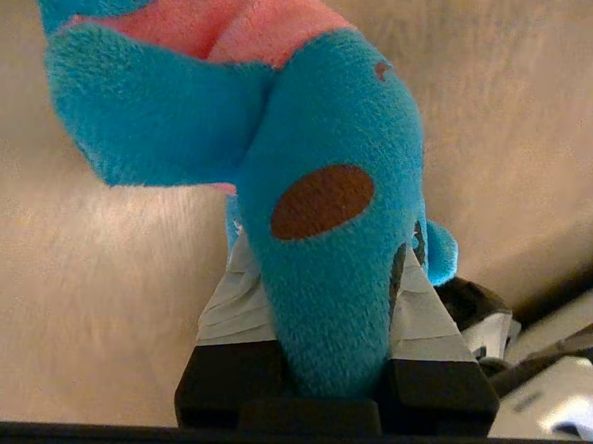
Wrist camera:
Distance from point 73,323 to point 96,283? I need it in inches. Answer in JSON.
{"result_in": 2.8}
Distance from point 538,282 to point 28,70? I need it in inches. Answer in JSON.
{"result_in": 34.6}
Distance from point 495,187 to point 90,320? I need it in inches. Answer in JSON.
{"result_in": 35.6}
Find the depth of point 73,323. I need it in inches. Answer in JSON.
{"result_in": 21.2}
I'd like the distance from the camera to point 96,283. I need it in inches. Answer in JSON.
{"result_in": 20.8}
